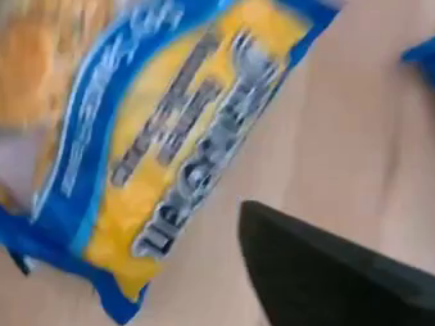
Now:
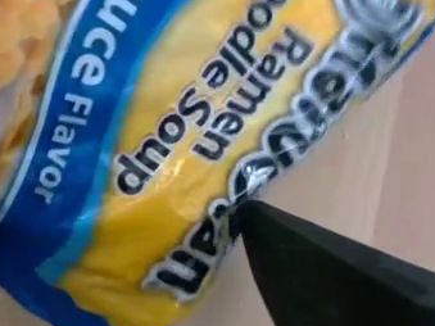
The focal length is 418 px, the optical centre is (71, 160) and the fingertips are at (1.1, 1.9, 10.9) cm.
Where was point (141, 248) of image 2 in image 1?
[129, 224]
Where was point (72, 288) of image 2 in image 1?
[89, 253]
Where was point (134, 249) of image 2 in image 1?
[124, 225]
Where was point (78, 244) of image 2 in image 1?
[89, 224]
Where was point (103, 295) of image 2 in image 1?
[108, 258]
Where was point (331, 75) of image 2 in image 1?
[232, 107]
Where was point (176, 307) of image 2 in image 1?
[155, 264]
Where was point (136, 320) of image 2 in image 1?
[130, 274]
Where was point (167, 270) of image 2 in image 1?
[147, 238]
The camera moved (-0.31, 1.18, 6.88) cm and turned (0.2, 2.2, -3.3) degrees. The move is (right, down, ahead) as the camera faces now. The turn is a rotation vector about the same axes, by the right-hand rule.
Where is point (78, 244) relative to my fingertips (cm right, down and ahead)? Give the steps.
Match in image 1: (89, 224)
Lens distortion: too large to triangulate
Depth by eye ≈ 9.1 cm
Right of the camera = (x - centre x) · depth / focal length = (78 - 71) · 9.1 / 418 = 0.2 cm
Down from the camera = (y - centre y) · depth / focal length = (244 - 160) · 9.1 / 418 = 1.8 cm
Offset = (right, down, depth) - fingertips = (0.2, 1.8, 9.1) - (1.1, 1.9, 10.9) = (-0.9, -0.1, -1.8) cm
Is that point where the fingertips would close? yes
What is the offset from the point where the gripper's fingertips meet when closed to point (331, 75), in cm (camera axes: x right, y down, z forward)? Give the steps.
Match in image 1: (232, 107)
Lens distortion: small
With the camera's turn undone = (232, 107) rotated by (-0.2, -2.2, 3.3) degrees = (216, 118)
Shift in x = 216 - 331 = -115 px
Pixels from centre = 216 - 71 = 145 px
Depth = (focal length · move right - pixels from centre · move ahead) / shift = (418 · (-0.31) - 145 · 6.88) / (-115) = (-129.58 - 997.6) / (-115) = -1127.18 / (-115) = 9.8 cm
Right of the camera = (x - centre x) · depth / focal length = (331 - 71) · 9.8 / 418 = 6.1 cm
Down from the camera = (y - centre y) · depth / focal length = (75 - 160) · 9.8 / 418 = -2.0 cm
Offset = (right, down, depth) - fingertips = (6.1, -2.0, 9.8) - (1.1, 1.9, 10.9) = (5.0, -3.9, -1.1) cm
Is that point where the fingertips would close? no
